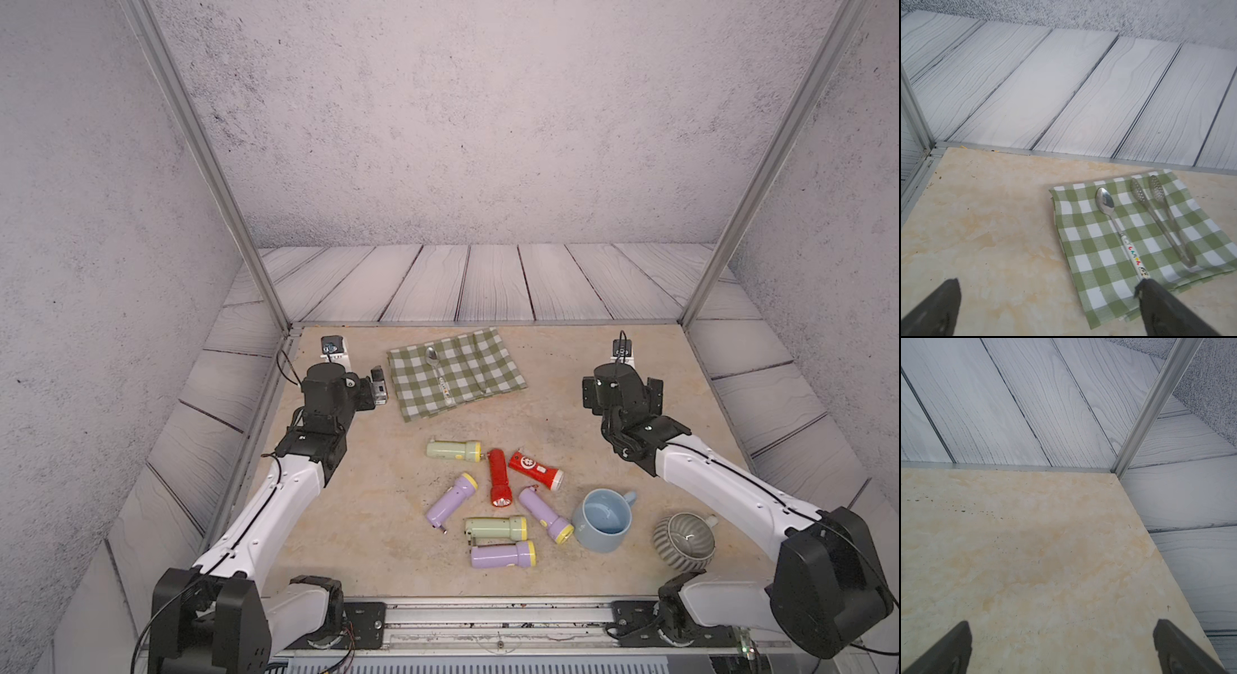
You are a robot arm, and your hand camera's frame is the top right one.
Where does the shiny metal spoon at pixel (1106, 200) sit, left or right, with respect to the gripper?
Right
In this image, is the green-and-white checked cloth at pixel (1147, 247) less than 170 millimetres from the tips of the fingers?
No
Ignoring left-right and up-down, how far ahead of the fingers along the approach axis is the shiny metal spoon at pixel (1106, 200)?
255 millimetres
